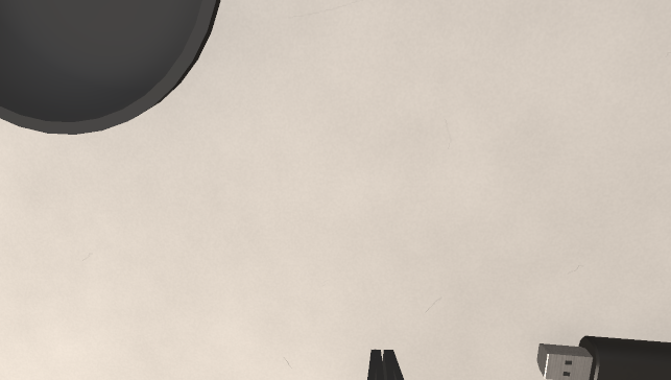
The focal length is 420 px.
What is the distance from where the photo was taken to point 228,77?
122mm

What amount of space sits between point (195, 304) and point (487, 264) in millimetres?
93

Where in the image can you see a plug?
[640, 367]

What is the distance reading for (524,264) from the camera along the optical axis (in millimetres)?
120

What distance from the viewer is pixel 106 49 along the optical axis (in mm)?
121

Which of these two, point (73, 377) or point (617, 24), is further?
point (73, 377)

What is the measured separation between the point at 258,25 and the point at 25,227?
0.102 m

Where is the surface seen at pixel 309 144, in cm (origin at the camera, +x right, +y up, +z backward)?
(-0.7, 1.3, -12.2)

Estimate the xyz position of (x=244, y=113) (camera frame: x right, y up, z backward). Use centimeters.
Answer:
(-2.6, 2.2, -12.3)

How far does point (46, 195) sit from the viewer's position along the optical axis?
137 mm

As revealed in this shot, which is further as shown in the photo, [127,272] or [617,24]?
[127,272]

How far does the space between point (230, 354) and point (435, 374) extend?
68 mm

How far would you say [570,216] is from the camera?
0.379 feet

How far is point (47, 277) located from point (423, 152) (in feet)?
0.429

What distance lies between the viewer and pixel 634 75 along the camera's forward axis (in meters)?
0.107

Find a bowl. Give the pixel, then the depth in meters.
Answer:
(62,32), 0.122 meters

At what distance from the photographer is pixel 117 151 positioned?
131mm

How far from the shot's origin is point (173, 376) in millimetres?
144
